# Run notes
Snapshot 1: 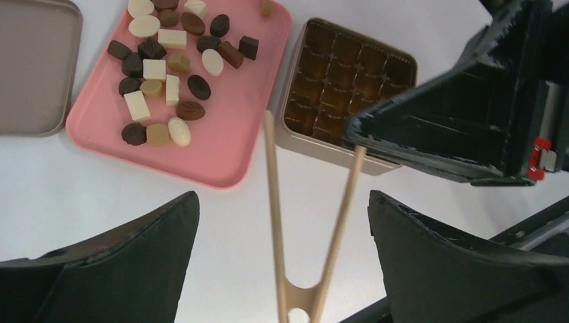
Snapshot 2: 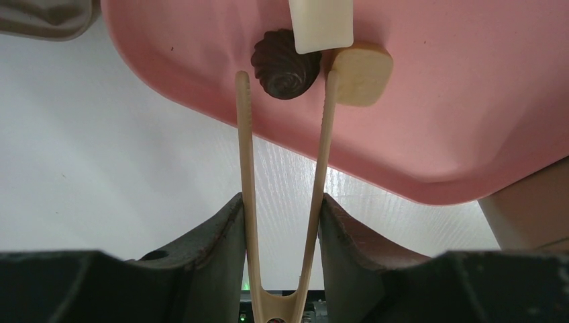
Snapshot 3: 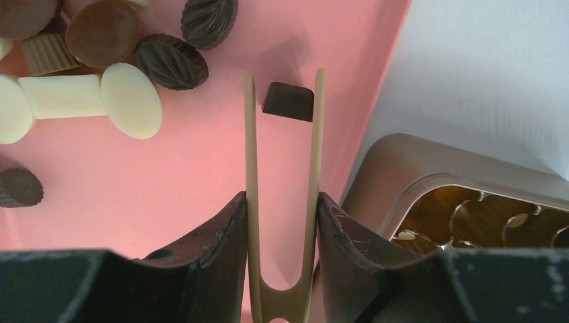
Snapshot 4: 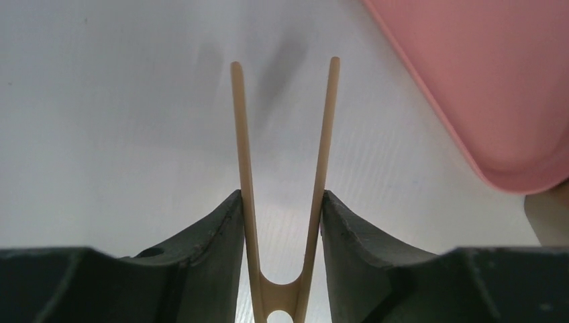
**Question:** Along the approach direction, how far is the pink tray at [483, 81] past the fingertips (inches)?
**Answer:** 2.3 inches.

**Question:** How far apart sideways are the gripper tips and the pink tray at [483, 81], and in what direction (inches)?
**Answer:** 4.5 inches right.

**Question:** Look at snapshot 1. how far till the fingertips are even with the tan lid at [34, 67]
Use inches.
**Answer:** 9.1 inches.

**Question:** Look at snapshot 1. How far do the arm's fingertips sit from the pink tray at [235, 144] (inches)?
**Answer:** 10.0 inches.

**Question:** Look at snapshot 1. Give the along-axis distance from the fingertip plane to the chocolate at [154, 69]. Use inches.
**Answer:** 9.6 inches.

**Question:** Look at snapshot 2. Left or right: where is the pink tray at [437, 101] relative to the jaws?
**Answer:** Right.

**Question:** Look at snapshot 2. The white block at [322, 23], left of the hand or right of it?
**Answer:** Right.

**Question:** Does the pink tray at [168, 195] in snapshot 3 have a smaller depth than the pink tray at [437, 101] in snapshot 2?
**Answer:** No.

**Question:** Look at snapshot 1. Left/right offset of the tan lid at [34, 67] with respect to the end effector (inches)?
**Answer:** 12.0 inches left.

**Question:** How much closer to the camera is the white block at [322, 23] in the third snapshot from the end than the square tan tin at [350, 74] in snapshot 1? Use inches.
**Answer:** 12.5 inches.

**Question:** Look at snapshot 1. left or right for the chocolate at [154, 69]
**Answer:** Left.

